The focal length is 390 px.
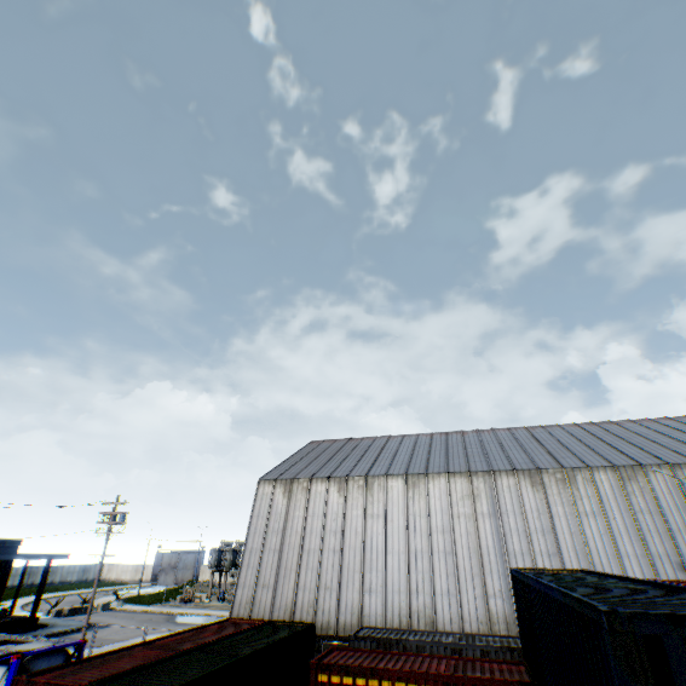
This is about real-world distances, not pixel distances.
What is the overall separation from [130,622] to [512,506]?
38.5m

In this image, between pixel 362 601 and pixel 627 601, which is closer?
pixel 627 601

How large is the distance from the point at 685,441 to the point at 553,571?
21.2m

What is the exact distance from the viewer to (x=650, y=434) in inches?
1159

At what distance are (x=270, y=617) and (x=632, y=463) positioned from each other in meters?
24.6

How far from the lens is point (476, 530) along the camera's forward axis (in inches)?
922

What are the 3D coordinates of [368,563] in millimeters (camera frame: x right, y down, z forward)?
(1600, 14204, 23957)

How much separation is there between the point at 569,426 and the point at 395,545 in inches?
829

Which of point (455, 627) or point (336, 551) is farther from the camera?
point (336, 551)

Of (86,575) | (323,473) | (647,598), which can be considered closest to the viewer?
(647,598)

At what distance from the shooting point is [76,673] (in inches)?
467

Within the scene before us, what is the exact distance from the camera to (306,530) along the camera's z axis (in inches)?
1039

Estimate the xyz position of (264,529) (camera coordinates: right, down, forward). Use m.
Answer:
(-5.71, 13.67, 27.28)

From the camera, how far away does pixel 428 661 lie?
1363cm

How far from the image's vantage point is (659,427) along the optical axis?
31.1 metres

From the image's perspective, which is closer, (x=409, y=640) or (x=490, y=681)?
(x=490, y=681)

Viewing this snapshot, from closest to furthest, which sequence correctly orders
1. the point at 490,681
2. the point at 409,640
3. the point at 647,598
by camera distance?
the point at 647,598 < the point at 490,681 < the point at 409,640

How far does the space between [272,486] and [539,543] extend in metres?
18.4

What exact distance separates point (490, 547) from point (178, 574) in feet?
240

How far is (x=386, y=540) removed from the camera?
24570mm

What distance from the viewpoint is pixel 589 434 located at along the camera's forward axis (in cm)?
3145

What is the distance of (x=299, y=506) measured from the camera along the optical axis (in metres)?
27.7

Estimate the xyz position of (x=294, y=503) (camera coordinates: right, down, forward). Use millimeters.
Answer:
(-3591, 12069, 27938)
